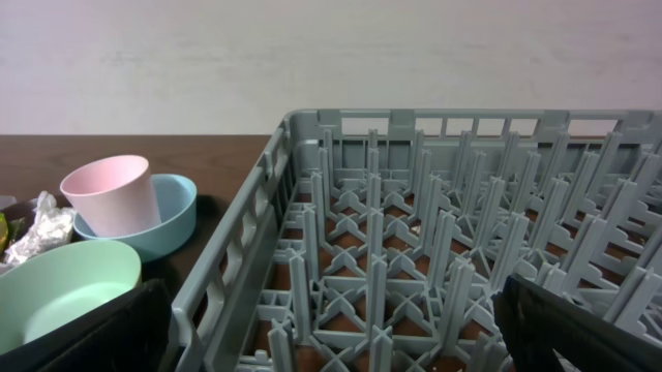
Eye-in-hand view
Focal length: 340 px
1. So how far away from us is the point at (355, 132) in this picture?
46.2 cm
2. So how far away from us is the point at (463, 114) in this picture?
42.1 cm
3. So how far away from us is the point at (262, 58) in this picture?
56.3 cm
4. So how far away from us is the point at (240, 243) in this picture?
25.8 cm
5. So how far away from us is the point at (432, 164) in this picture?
44.9 cm
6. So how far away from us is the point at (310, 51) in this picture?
55.0 cm
